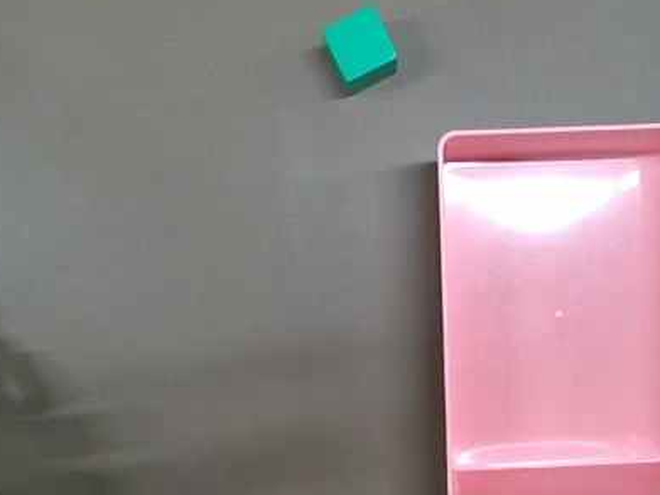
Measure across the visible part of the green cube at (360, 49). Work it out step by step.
Real size ≈ 4.9 cm
Edge pixels: (335, 62), (388, 36)
Size in pixels = √((388 − 335)² + (62 − 36)²) = 59 px
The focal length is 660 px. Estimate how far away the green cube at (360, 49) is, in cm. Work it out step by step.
Depth = focal length × real size / size in pixels = 660 × 4.9 / 59 = 54.8 cm
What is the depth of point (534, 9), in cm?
58.6
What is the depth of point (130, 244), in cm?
61.5
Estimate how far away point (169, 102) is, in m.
0.60
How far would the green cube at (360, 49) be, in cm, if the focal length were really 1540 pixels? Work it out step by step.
Depth = focal length × real size / size in pixels = 1540 × 4.9 / 59 = 127.9 cm
